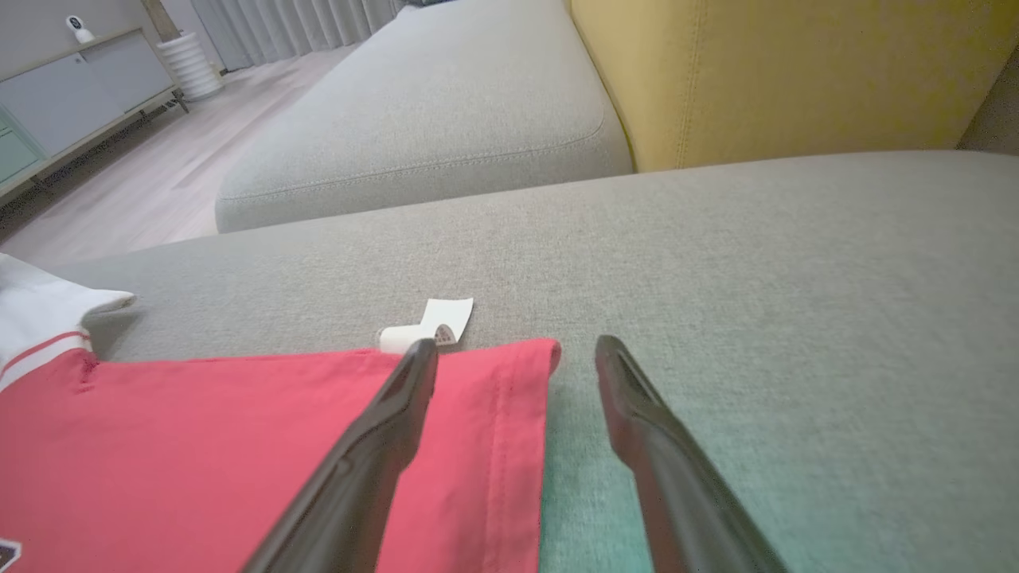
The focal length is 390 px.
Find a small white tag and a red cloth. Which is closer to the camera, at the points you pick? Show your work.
Small white tag: at (447, 313), depth ~ 19.9 cm
Red cloth: at (164, 452), depth ~ 16.6 cm
Compare the depths: 16.6 < 19.9
Closer: red cloth
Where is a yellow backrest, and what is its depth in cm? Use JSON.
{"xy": [748, 80], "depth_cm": 32.9}
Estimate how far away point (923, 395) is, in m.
0.137
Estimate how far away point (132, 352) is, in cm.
22.5
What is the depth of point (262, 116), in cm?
200.7
